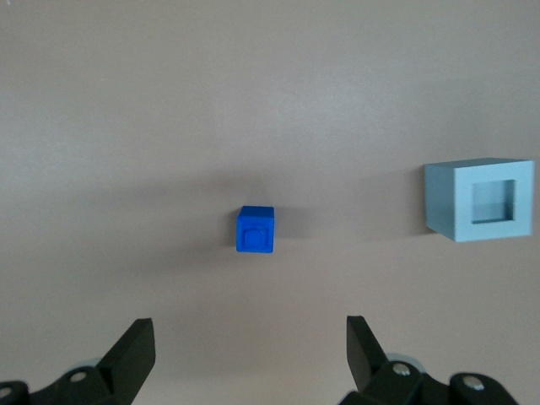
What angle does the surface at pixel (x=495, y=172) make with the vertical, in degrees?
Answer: 84
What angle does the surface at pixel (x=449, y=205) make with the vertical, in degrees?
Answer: 1
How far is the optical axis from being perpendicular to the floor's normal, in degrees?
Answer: 80
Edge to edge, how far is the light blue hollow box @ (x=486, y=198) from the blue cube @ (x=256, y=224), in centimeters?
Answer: 20.9
